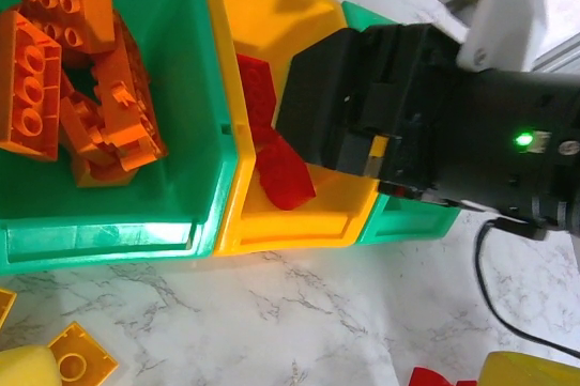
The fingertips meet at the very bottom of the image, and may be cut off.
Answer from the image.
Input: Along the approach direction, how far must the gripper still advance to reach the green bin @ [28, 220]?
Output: Approx. 9.6 centimetres.
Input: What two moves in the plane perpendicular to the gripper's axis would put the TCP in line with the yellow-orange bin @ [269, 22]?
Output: You'd move 0.2 centimetres left and 6.1 centimetres up.
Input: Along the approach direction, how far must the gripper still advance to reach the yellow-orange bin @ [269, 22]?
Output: Approx. 27.8 centimetres.
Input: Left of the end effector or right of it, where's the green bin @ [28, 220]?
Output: The answer is left.
